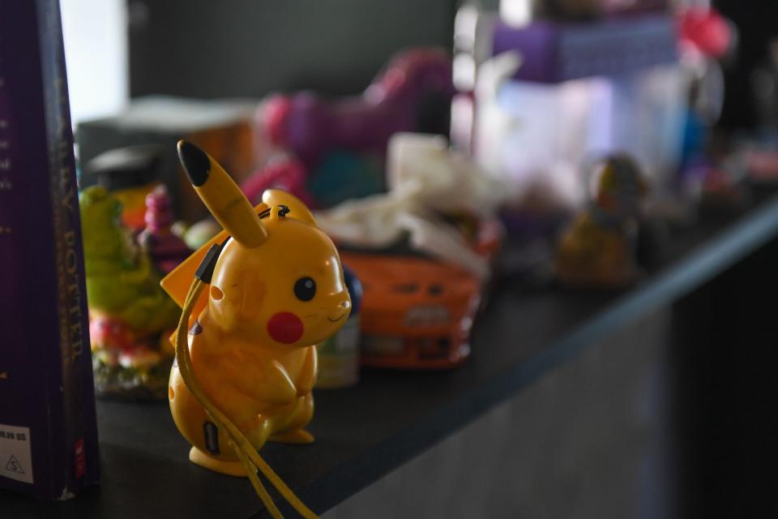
Measured across, the orange toy car seen at (418, 306) comes to 0.050 meters.
Measured across, the yellow pikachu body seen at (255, 318) comes to 0.054 meters.
The real-world length of the green frog figurine seen at (123, 305) comes to approximately 0.072 meters.
Ranking the green frog figurine seen at (123, 305) and the purple toy seen at (366, 112) by depth, the farther comes out as the purple toy.
